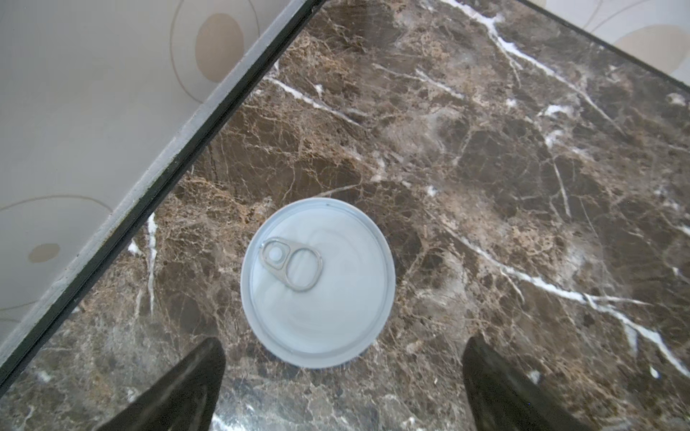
fingertip aim correction toward the short round silver-lidded tin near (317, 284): 0.011 m to the left; 0.006 m up
